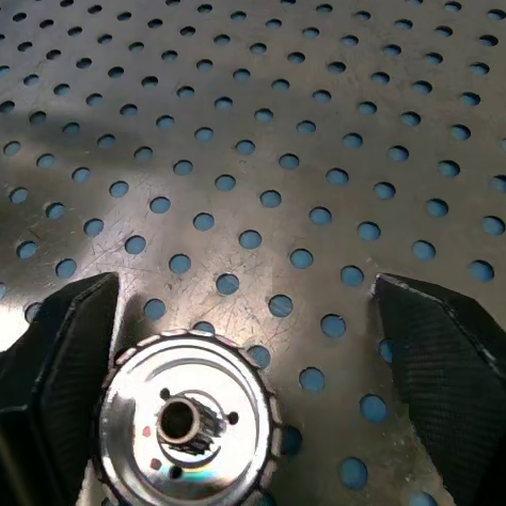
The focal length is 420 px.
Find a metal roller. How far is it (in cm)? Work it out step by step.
Pixel: (188, 422)
Edge pixels: (97, 417), (278, 417)
Span in pixels = 278 − 97 = 181 px
Actual span ≈ 3.4 cm
Depth = focal length × actual span ÷ span in pixels = 420 × 3.4 ÷ 181 = 7.9 cm
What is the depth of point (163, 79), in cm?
15.0
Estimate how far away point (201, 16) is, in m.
0.16
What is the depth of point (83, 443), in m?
0.08
